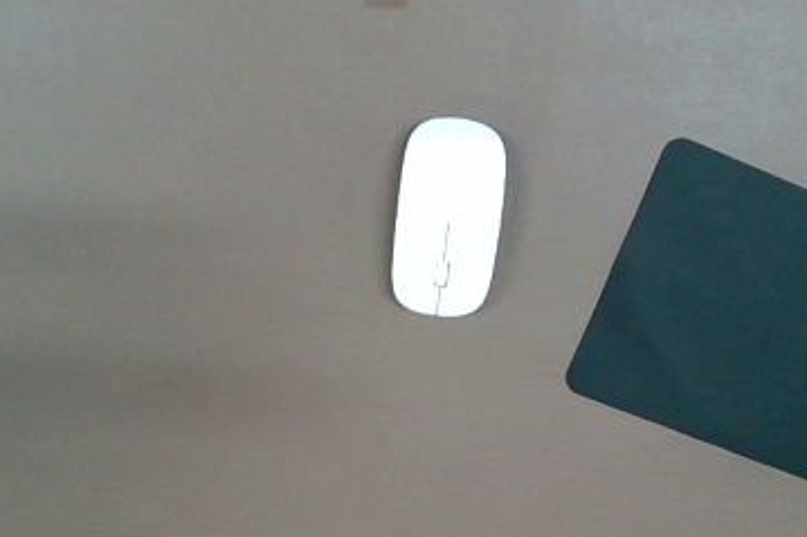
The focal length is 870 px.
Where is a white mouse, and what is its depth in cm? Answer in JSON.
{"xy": [452, 178], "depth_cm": 48.2}
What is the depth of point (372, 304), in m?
0.51
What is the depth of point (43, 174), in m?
0.49
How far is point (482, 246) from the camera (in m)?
0.49
